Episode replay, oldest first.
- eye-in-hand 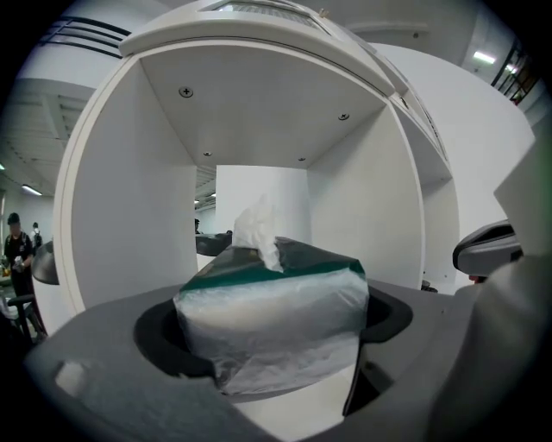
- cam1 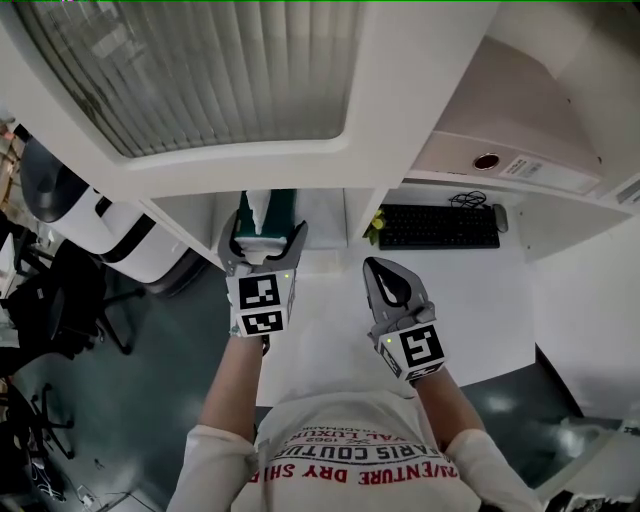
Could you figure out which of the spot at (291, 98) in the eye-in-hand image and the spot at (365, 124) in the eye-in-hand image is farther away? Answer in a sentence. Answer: The spot at (365, 124) in the eye-in-hand image is the farther one.
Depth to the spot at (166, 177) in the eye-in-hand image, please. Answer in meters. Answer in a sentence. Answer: The camera is 0.126 metres from the spot at (166, 177) in the eye-in-hand image.
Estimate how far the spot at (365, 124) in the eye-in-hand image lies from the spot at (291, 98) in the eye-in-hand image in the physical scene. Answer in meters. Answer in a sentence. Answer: They're about 0.106 metres apart.
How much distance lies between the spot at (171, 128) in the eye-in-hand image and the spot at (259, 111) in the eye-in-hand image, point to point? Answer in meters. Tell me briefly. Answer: roughly 0.114 metres
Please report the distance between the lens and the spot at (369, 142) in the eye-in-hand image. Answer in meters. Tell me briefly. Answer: Somewhere near 0.135 metres.
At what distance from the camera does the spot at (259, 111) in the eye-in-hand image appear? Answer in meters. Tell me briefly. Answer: About 0.127 metres from the camera.
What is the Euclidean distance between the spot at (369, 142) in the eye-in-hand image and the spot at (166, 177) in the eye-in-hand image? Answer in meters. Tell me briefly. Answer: Estimated: 0.261 metres.
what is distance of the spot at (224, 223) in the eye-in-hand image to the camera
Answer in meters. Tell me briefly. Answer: Depth: 1.258 metres.
